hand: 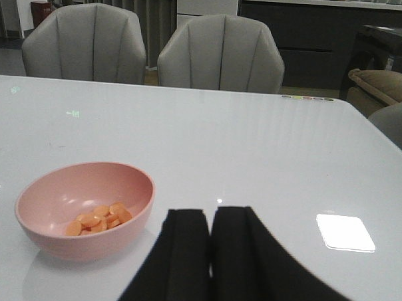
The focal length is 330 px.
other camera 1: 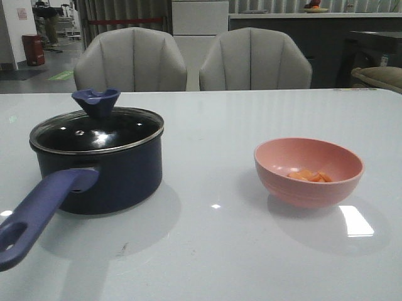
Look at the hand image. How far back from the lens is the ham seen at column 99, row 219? Roughly 36.4 cm
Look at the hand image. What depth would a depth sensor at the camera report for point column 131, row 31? Roughly 126.7 cm
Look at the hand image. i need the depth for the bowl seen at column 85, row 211 Roughly 38.4 cm
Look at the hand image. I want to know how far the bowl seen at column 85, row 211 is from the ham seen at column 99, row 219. Roughly 2.9 cm
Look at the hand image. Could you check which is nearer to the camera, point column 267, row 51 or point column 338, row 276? Point column 338, row 276
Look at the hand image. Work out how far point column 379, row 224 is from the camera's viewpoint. Roughly 41.8 cm
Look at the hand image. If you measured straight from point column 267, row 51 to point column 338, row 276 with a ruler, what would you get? Roughly 99.9 cm
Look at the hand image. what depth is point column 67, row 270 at Roughly 32.5 cm
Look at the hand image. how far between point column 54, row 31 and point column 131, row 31 Roughly 30.7 cm
